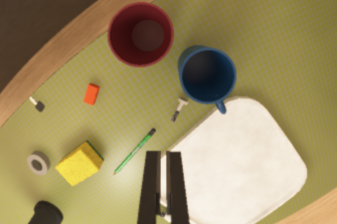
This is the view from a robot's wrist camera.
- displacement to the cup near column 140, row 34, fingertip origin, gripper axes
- 39 millimeters to the left, 80 millimeters up, 246 millimeters forward
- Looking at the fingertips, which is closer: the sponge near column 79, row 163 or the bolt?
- the bolt
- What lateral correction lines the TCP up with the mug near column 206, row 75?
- 73 millimeters to the right
